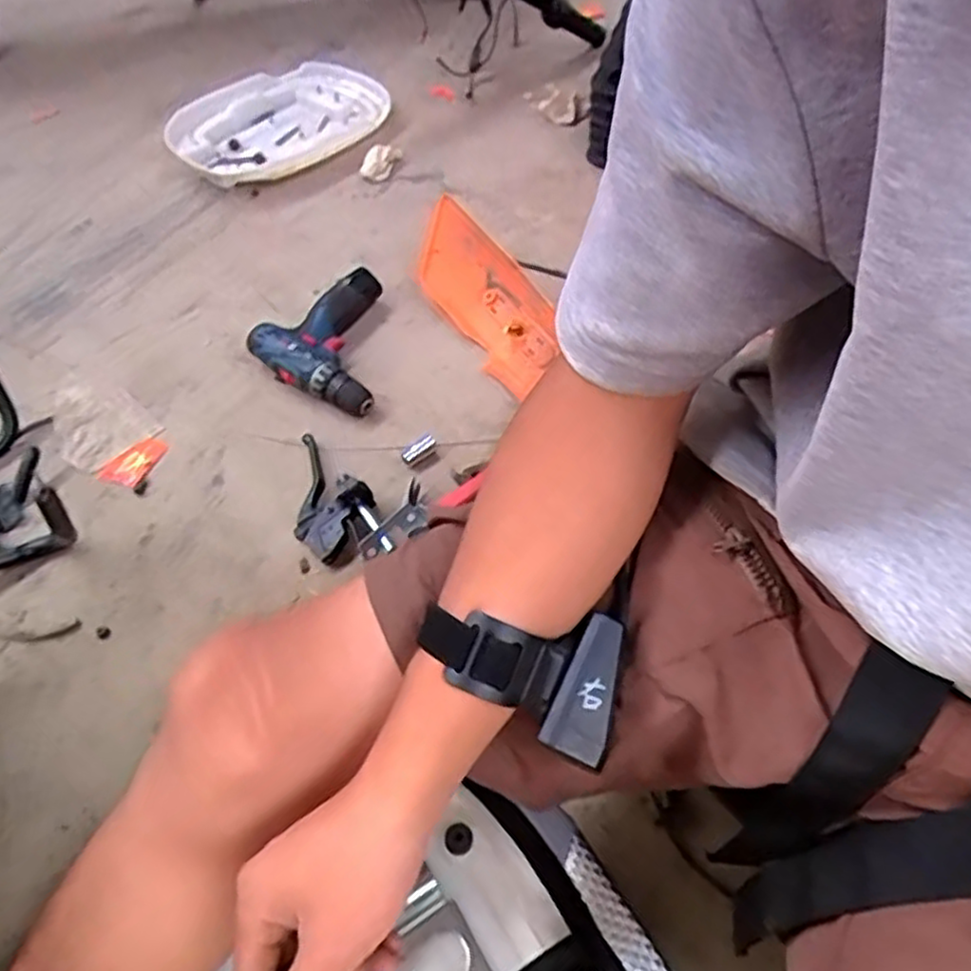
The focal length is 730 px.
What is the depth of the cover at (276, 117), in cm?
128.5
